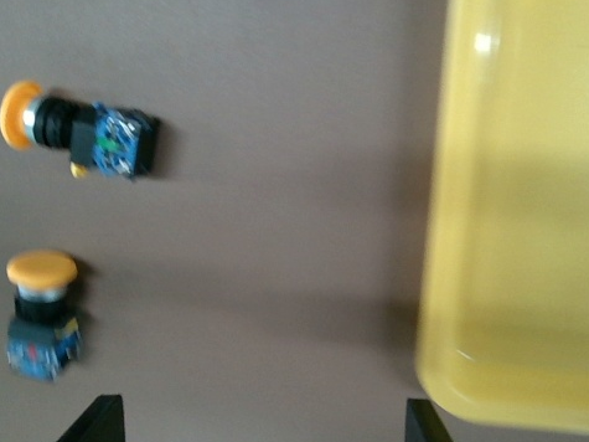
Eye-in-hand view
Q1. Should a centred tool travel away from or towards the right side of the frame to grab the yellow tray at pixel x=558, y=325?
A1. Towards.

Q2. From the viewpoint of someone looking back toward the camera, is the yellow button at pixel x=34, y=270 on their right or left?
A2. Right.

